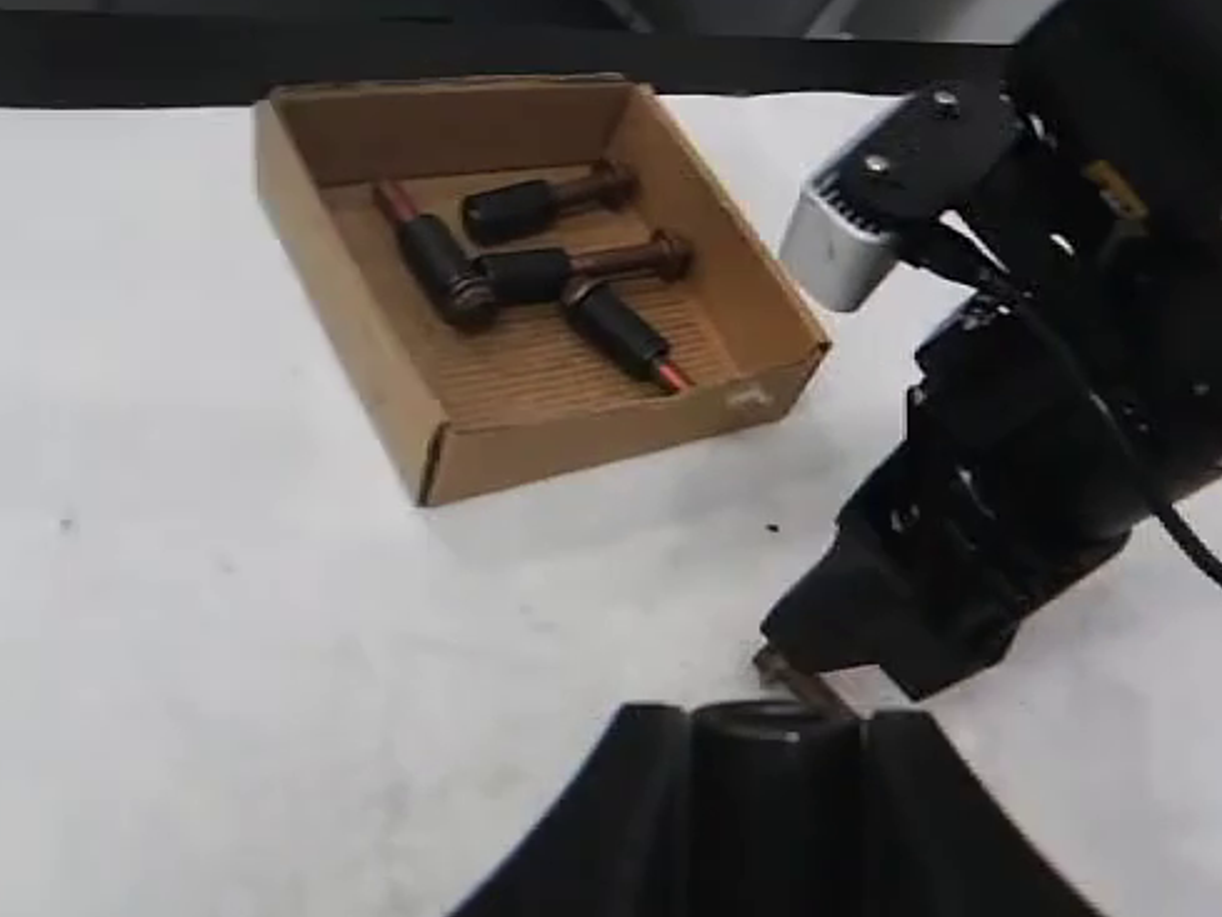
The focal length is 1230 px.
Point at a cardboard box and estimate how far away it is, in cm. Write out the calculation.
Location: (413, 133)
Opposite edges: (315, 308), (734, 203)
Size in pixels = √((734 − 315)² + (308 − 203)²) = 432 px
Physical size ≈ 15.7 cm
Depth = focal length × physical size ÷ size in pixels = 1230 × 15.7 ÷ 432 = 44.7 cm
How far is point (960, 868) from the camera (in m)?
0.086
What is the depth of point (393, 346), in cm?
36.6
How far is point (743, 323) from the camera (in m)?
0.469
